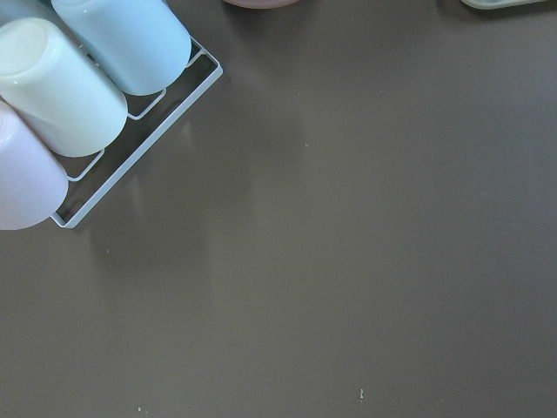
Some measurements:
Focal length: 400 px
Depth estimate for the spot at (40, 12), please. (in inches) The spot at (40, 12) sits about 12.1 in away.
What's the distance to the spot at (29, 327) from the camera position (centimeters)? It's 40.4 cm away.
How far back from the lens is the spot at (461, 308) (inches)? It's roughly 14.3 in from the lens.
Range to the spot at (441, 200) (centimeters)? Its depth is about 37.6 cm.
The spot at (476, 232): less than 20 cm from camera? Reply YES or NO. NO
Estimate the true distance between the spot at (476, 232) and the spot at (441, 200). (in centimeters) Around 4.2 cm.
